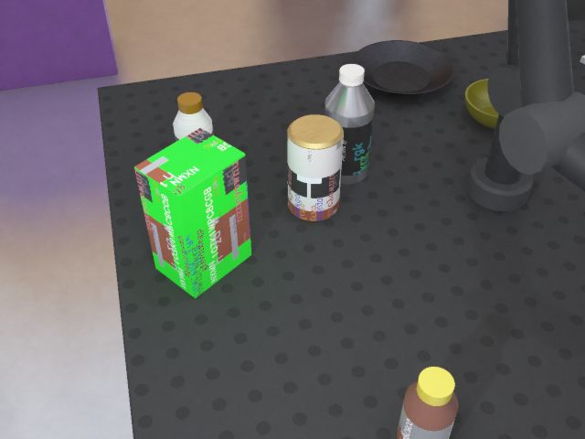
[INFO] depth to the can seen at (314, 166): 0.77 meters.
[INFO] depth to point (491, 123): 0.95 meters.
[INFO] depth to point (335, 4): 2.79 meters.
[INFO] depth to the bottle seen at (354, 121): 0.82 meters.
[INFO] depth to the box seen at (196, 209): 0.67 meters.
[INFO] depth to point (99, 129): 2.15 meters.
[INFO] point (292, 108) vs point (190, 130) depth delta: 0.19 meters.
